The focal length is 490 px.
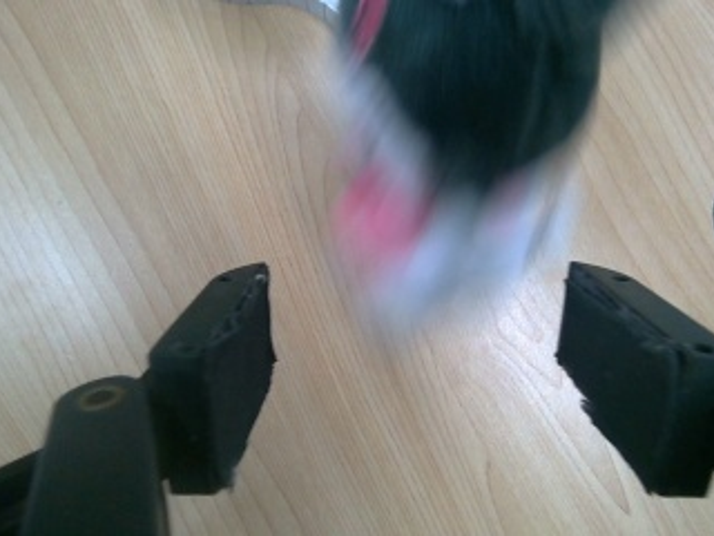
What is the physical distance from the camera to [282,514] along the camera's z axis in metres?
0.241

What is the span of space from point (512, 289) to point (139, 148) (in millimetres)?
200

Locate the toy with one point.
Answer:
[460,135]

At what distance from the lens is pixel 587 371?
0.089 metres

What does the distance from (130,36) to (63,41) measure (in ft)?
0.111

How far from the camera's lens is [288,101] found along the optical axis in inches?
9.62

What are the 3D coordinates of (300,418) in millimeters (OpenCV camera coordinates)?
(-28, 75, 241)

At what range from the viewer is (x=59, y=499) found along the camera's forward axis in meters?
0.051

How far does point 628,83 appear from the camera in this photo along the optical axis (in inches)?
9.42

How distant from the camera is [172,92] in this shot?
247 mm

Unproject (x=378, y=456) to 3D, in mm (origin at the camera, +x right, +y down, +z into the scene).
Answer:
(11, 93, 240)

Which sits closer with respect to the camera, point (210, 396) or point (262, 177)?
point (210, 396)

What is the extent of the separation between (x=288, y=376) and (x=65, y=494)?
19.3cm

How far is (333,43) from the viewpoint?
0.244 metres

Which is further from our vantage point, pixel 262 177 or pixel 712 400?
pixel 262 177

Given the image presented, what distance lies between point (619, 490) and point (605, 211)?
0.458 ft

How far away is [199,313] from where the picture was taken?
0.082 m

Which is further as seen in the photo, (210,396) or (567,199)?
(567,199)
